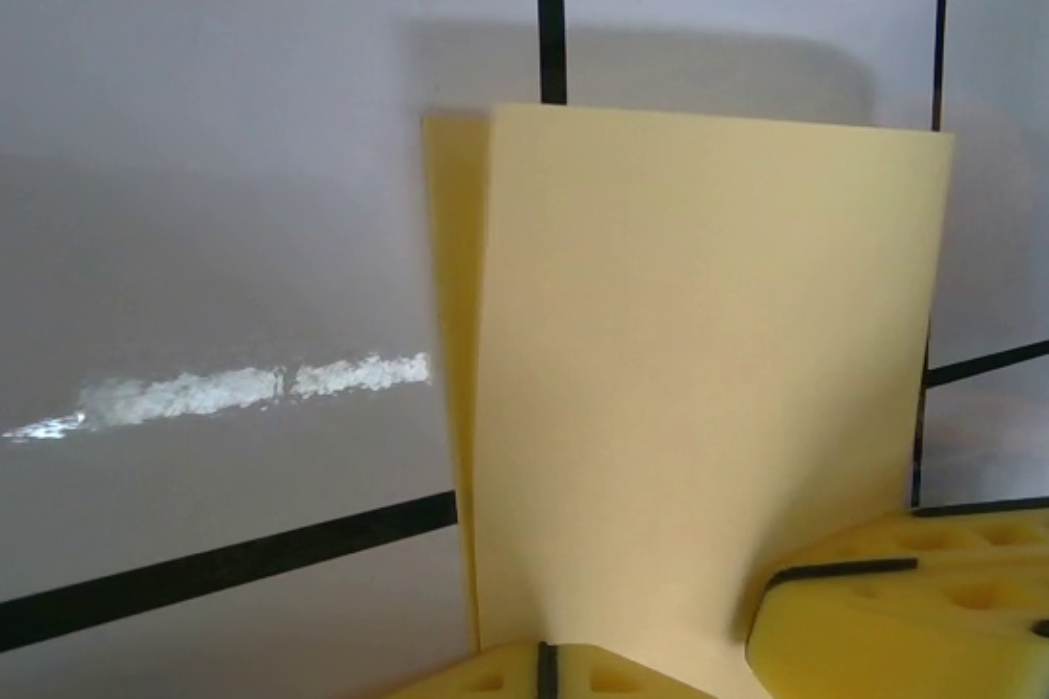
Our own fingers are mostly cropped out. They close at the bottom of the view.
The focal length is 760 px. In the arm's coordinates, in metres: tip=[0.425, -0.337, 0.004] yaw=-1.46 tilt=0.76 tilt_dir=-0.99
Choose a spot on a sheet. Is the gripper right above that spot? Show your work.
Sheet: at (691, 382)
Going straight down, the gripper lands at: (545, 680)
Error right in the image ~ 0.020 m
Error up in the image ~ 0.036 m
Image right, in the arm's axes = (cos(yaw), sin(yaw)) = (cos(-1.46), sin(-1.46)) = (0.111, -0.994)
Image up, in the arm's axes = (-sin(yaw), cos(yaw)) = (0.994, 0.111)
Move = error right * image right + error up * image up = 0.020 * (0.111, -0.994) + 0.036 * (0.994, 0.111) = (0.038, -0.016) m
Target = tip + move = (0.425, -0.337) + (0.038, -0.016) = (0.463, -0.353) m
Distance to move = sqrt(0.038**2 + (-0.016)**2) = 0.041 m
Lined up (within 0.02 m)? 0.041 >= 0.02, so no
